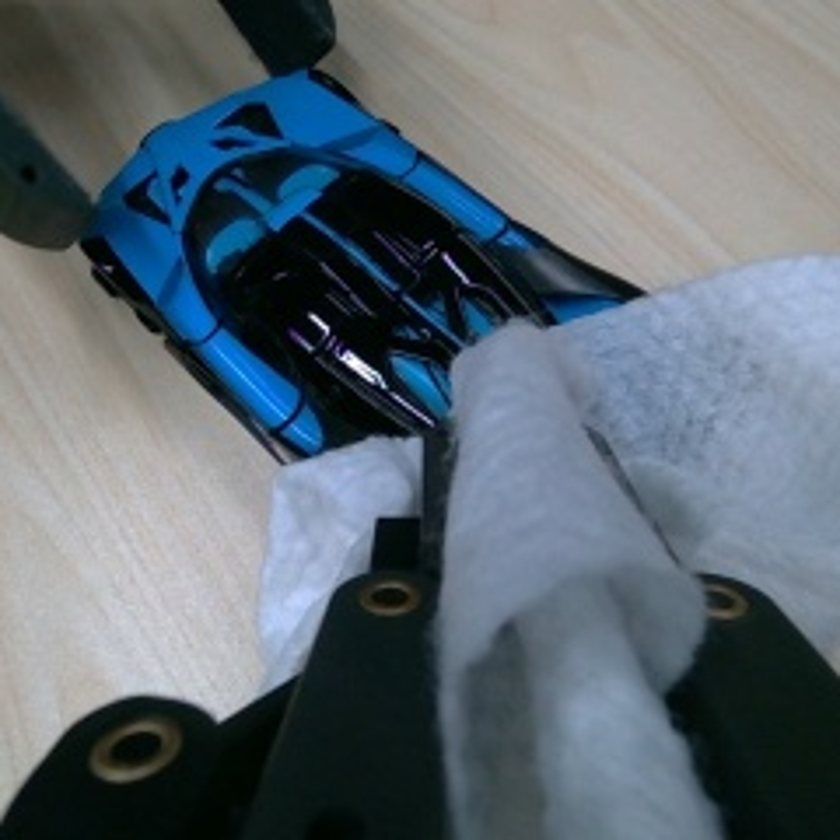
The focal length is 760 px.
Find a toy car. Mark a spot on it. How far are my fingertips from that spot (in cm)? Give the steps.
Where the fingertips would meet: pixel (490, 464), depth: about 11.2 cm
Toy car: pixel (313, 260), depth: about 14.3 cm
Ahead = object depth - fingertip depth = 14.3 - 11.2 = 3.1 cm
Right of the fingertips: about -3.1 cm
Down from the fingertips: about -3.6 cm
Straight-line distance = sqrt(ahead^2 + right^2 + down^2) = sqrt(3.1^2 + (-3.1)^2 + (-3.6)^2) = 5.7 cm
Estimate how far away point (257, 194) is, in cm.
15.4
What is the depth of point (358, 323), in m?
0.137
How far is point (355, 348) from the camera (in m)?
0.135
